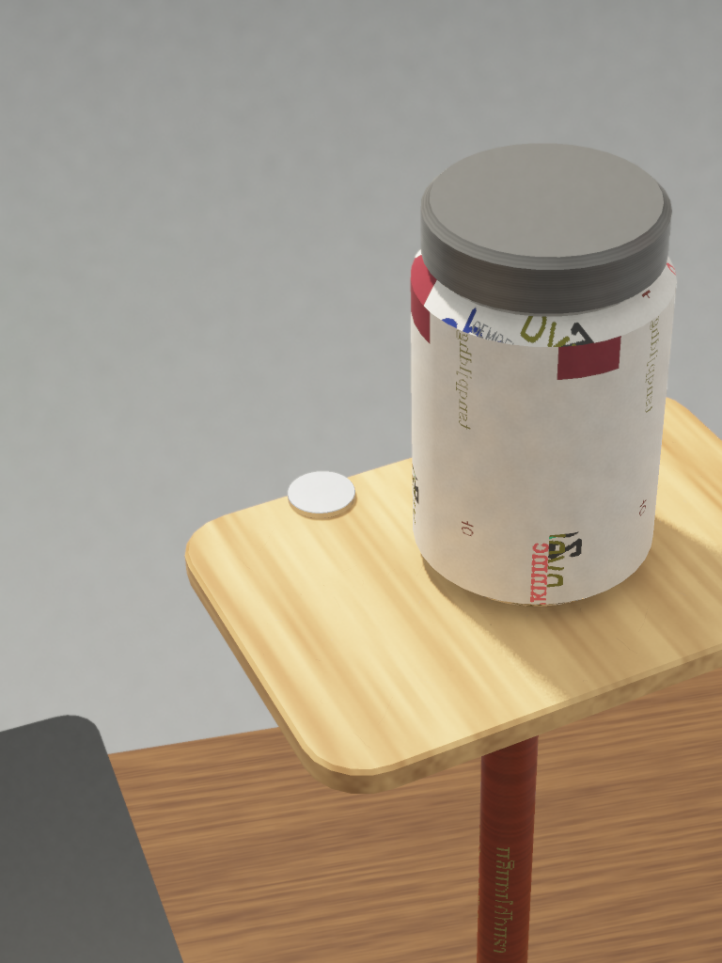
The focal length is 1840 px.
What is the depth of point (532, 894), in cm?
68.2
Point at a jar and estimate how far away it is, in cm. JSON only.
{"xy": [540, 370], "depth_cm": 40.5}
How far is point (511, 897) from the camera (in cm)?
53.9
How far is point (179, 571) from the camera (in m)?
2.099
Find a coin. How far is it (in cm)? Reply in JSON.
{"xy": [321, 495], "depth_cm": 48.9}
